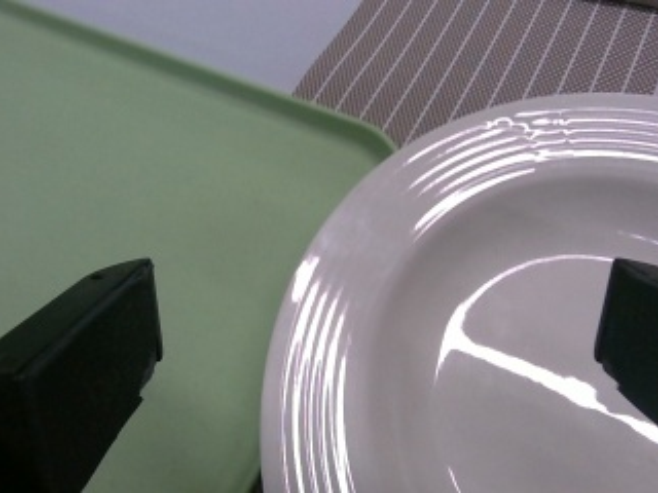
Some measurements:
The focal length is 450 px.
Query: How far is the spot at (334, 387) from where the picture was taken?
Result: 137 mm, roughly.
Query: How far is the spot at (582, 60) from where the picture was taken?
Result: 210 mm, roughly.
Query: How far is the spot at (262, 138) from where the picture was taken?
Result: 214 mm, roughly.
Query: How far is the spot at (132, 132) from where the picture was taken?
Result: 227 mm, roughly.
